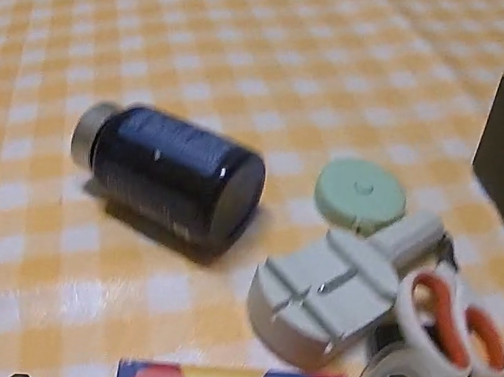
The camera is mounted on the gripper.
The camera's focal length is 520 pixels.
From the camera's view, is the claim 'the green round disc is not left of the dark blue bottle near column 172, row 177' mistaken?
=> No
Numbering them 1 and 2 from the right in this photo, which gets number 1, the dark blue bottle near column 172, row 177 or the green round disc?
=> The green round disc
